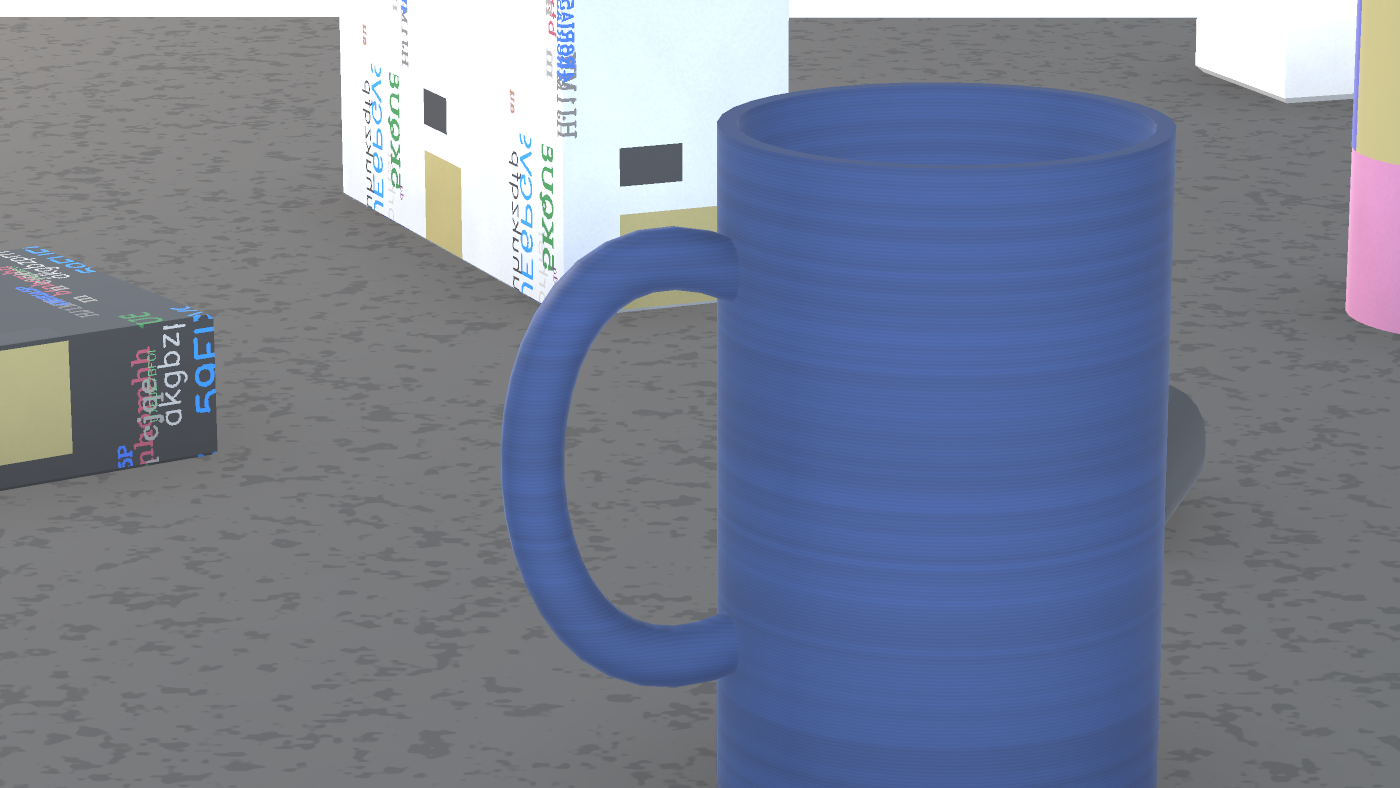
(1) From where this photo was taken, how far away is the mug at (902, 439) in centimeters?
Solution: 62.7 centimeters
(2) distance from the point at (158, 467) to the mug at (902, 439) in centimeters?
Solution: 27.4 centimeters
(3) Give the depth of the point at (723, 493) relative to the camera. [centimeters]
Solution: 65.7 centimeters
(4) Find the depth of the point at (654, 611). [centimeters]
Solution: 76.4 centimeters
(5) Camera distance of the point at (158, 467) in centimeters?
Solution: 86.0 centimeters
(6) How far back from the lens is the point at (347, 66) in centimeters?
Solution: 111.1 centimeters
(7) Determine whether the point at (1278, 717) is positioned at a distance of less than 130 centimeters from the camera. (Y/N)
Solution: Y
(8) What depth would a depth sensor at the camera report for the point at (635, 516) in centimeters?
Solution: 82.5 centimeters
